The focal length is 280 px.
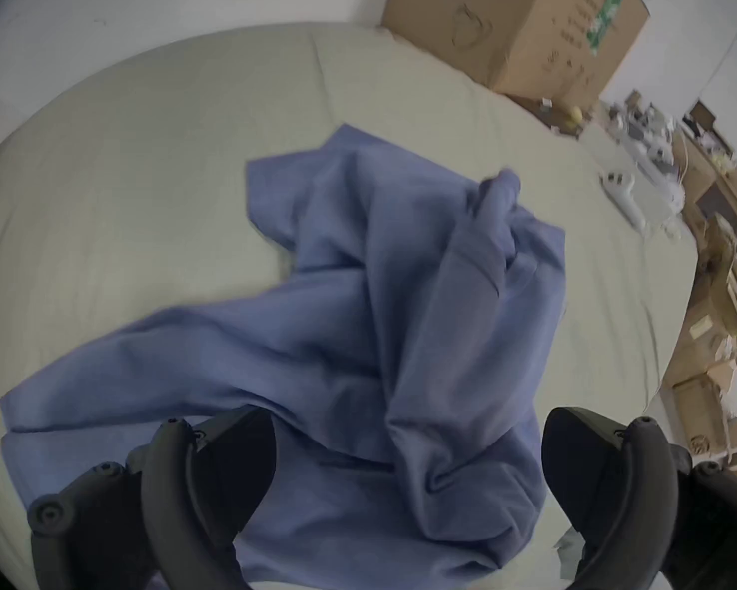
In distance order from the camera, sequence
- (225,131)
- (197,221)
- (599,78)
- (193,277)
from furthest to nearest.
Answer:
(599,78) > (225,131) > (197,221) > (193,277)

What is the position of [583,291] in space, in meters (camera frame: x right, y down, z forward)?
(0.226, -0.002, 0.241)

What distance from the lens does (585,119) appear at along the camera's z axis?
23.09 inches

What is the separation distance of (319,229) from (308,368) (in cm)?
9.4

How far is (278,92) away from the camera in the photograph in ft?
1.069

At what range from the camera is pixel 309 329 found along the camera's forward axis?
165 millimetres

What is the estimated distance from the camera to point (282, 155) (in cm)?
25.3

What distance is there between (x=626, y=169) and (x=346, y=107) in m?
0.570

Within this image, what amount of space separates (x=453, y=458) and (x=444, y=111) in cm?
44.8

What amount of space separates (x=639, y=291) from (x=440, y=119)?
37.7 cm

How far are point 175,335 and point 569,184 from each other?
514 millimetres

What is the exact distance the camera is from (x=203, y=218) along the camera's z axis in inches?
8.30

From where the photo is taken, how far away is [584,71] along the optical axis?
459mm

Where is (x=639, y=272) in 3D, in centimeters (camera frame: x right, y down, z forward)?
(38.9, -2.9, 28.2)

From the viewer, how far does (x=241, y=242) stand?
0.675 ft

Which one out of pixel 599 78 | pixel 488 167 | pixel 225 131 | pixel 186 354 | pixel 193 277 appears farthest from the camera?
pixel 599 78

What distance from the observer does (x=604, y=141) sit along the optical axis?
41.2 centimetres

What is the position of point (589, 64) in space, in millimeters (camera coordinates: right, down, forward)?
(582, -641, 432)

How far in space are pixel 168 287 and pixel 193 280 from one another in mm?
22

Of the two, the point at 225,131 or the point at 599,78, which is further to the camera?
the point at 599,78

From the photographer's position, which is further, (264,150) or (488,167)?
(488,167)

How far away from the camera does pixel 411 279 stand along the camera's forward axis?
17.2 cm
